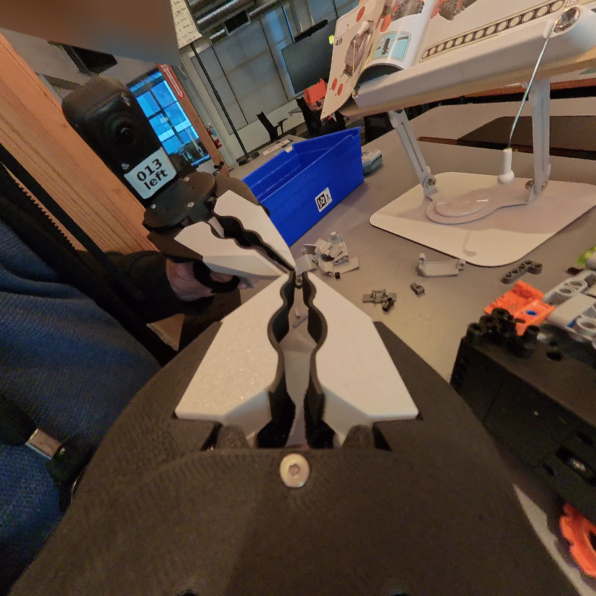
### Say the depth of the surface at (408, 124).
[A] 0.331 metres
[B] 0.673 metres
A

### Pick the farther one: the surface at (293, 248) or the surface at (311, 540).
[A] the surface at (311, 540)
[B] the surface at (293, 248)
B

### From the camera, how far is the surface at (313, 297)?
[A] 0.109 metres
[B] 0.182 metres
A

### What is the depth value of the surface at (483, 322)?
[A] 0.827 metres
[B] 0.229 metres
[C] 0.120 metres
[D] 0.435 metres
C

